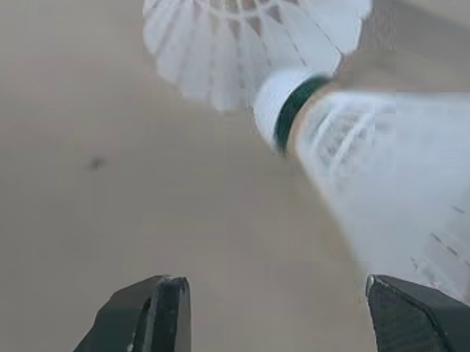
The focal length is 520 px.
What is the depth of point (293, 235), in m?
0.148
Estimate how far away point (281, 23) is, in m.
0.180
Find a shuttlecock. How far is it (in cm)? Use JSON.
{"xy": [248, 1], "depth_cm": 18.2}
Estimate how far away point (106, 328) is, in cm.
7.2
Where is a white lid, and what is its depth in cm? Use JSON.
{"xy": [281, 82], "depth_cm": 15.2}
